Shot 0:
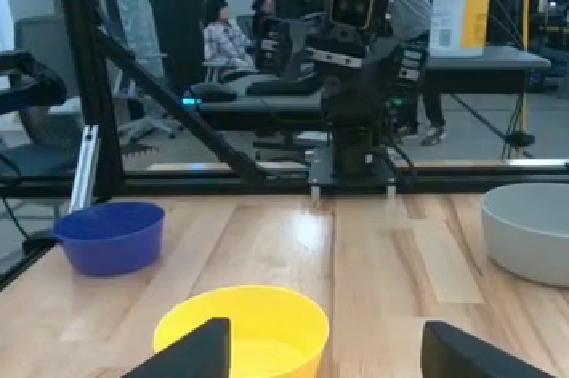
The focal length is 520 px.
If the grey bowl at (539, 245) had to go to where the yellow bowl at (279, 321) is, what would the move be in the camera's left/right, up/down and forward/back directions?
Left: 23.1 centimetres, down: 5.8 centimetres and back: 6.2 centimetres
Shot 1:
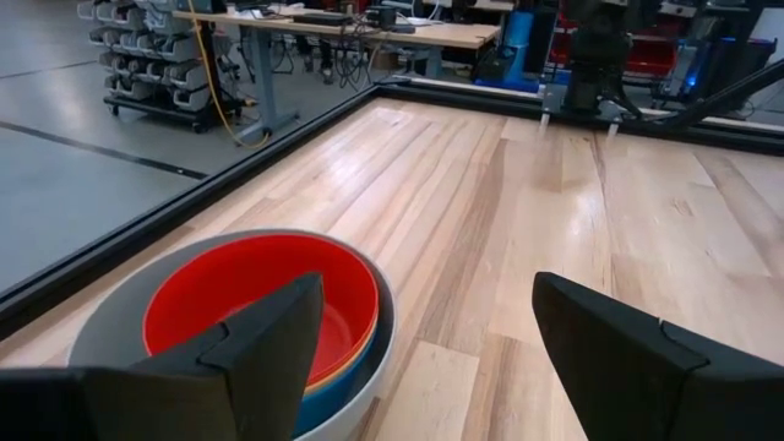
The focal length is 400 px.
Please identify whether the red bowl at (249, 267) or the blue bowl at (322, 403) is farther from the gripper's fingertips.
The red bowl
